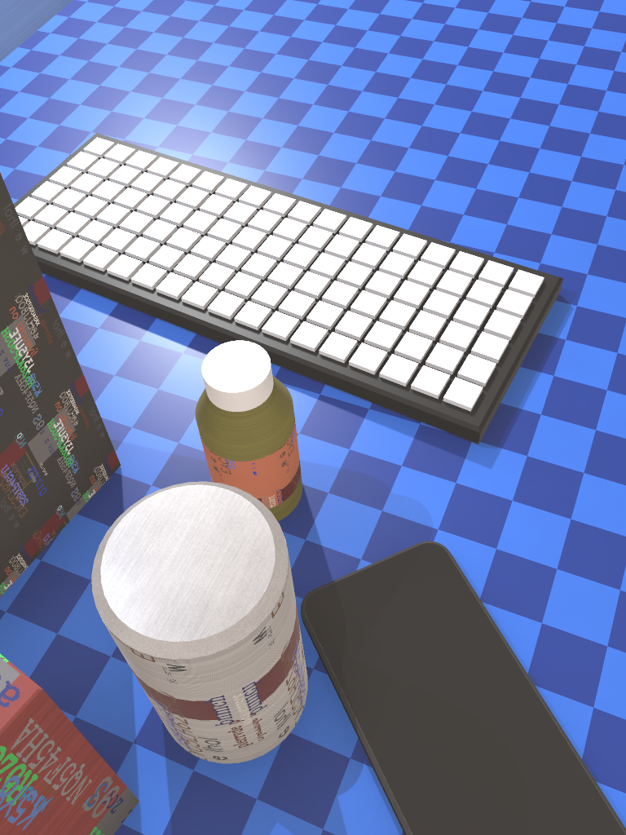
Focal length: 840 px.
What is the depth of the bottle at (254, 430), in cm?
37.6
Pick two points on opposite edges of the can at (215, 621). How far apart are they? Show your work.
Physical size ≈ 6.5 cm
Edge pixels: (113, 639), (296, 608)
Apparent size = √((296 - 113)² + (639 - 608)²) = 186 px
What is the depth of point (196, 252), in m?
0.53
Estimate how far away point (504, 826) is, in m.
0.33
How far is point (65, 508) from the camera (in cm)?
42.3
